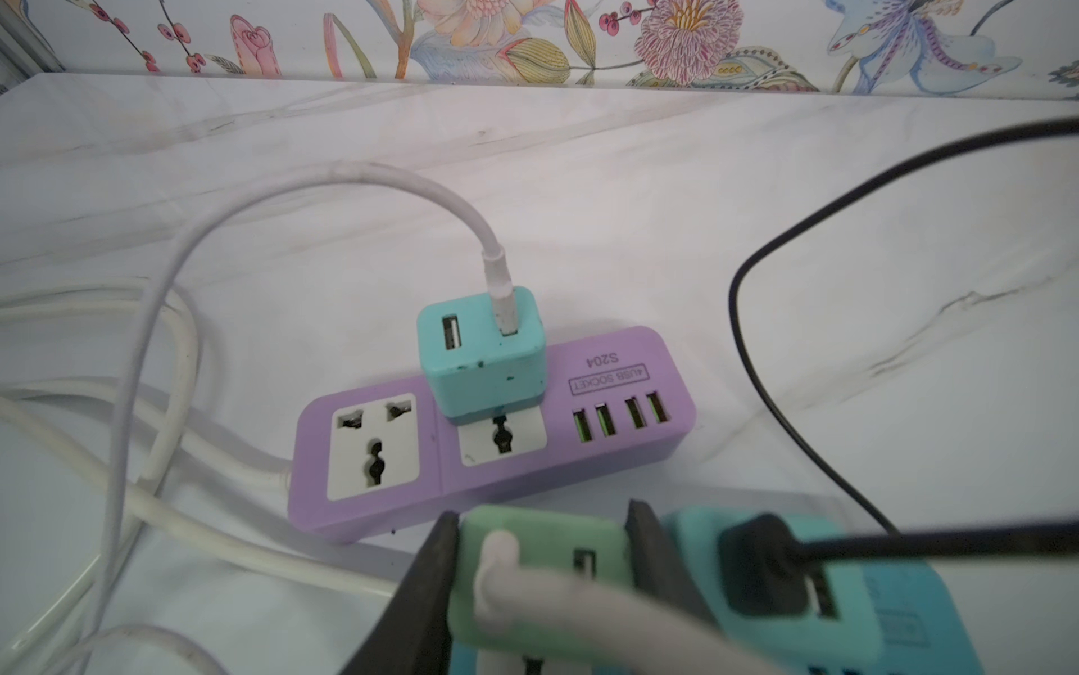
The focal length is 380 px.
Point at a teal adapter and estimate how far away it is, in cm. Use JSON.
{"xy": [482, 350], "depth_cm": 11.8}
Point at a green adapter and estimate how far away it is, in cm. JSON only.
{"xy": [551, 534], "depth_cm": 8.5}
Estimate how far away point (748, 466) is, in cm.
16.5
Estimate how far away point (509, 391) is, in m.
0.13
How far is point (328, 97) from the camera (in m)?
0.36
